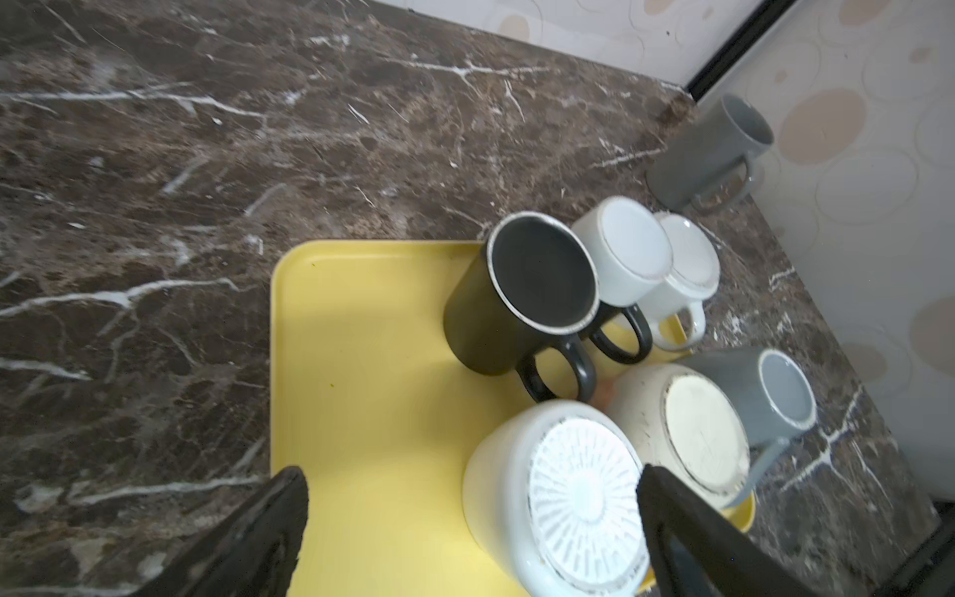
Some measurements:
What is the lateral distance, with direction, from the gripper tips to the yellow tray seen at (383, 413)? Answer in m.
Left 0.060 m.
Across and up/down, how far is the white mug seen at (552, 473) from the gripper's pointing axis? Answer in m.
Right 0.041 m / down 0.060 m.
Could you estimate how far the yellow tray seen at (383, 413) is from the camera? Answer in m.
0.232 m.
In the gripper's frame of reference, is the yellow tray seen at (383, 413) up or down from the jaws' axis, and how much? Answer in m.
Down 0.082 m.
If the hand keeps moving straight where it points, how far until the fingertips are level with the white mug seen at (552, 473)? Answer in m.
0.051 m.
